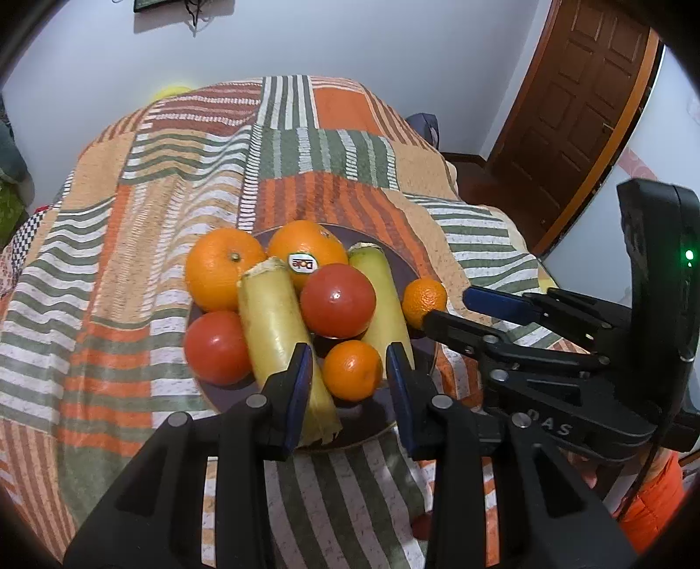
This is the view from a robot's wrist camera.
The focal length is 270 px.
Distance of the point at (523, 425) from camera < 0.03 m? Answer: No
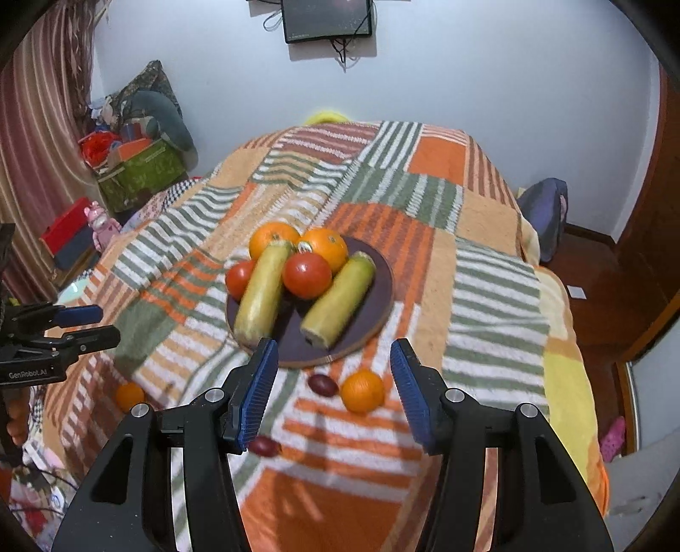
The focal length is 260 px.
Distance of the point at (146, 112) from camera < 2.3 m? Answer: Yes
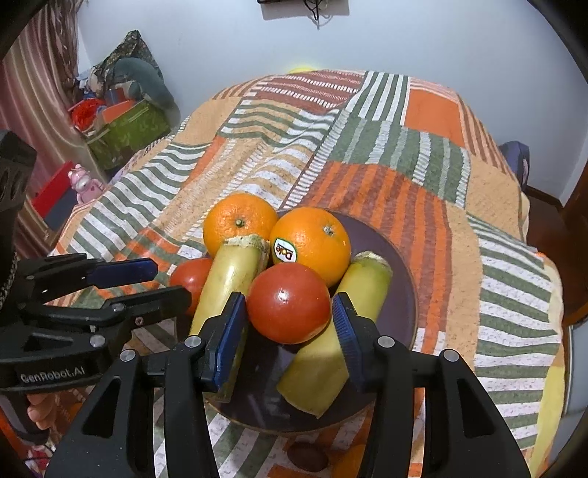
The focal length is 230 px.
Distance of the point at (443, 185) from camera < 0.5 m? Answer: Yes
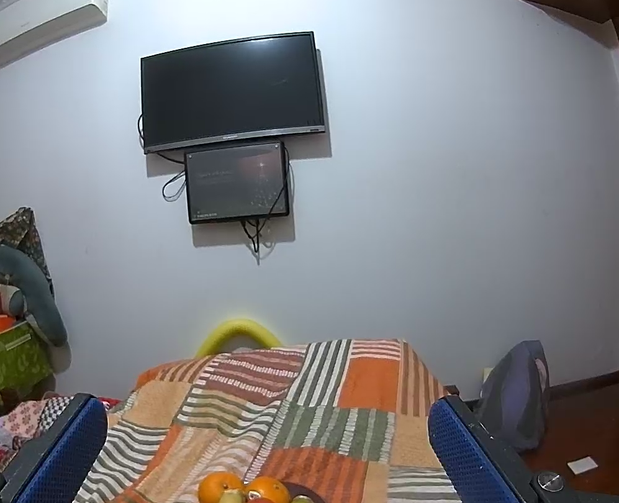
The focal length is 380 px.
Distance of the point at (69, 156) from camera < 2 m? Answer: Yes
